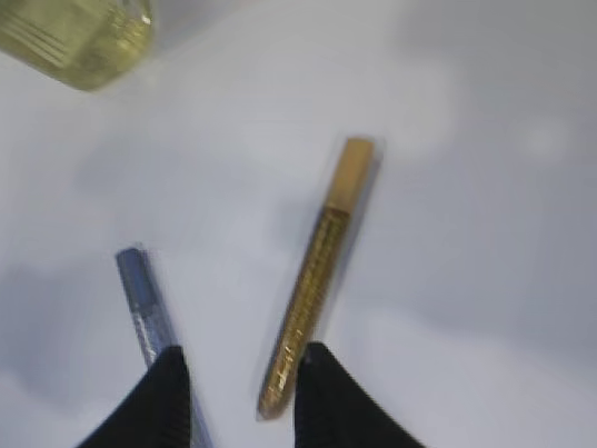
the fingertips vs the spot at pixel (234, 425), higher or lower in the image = higher
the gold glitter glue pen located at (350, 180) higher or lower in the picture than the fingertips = higher
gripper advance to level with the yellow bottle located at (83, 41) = 19.5 cm
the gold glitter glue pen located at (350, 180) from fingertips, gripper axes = 5.0 cm to the right / 0.2 cm up / 12.2 cm forward
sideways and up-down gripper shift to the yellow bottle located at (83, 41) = 7.3 cm to the left / 5.3 cm up
